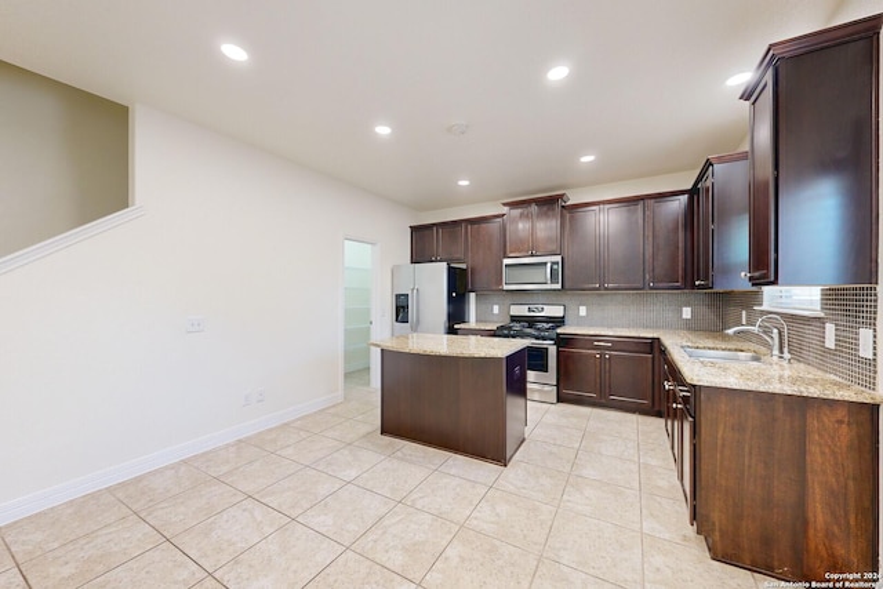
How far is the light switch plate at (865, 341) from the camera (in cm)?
145.5
